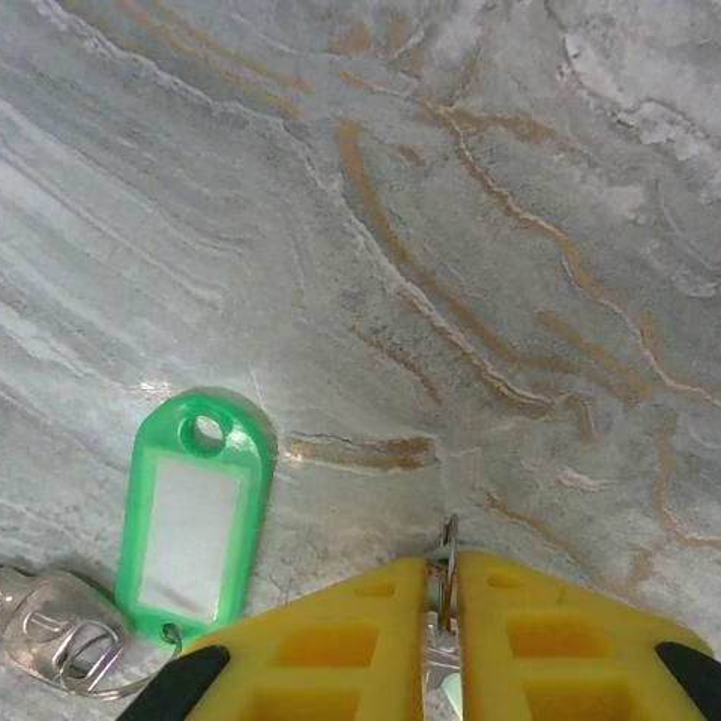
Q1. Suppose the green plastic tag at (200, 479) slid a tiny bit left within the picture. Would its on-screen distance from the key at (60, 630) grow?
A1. no

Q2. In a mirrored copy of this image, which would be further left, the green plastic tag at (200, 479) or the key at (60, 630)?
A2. the green plastic tag

